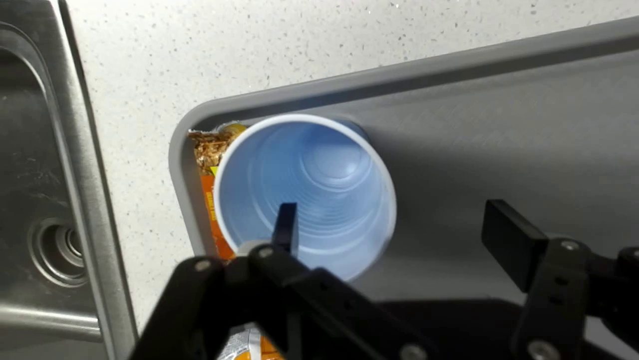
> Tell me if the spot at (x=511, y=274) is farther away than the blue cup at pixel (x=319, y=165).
No
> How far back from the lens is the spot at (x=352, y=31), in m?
0.26 m
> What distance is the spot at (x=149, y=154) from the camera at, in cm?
31 cm
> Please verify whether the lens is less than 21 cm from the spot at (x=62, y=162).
No
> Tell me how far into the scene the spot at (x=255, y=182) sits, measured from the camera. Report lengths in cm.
21 cm
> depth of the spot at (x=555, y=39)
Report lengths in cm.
23 cm
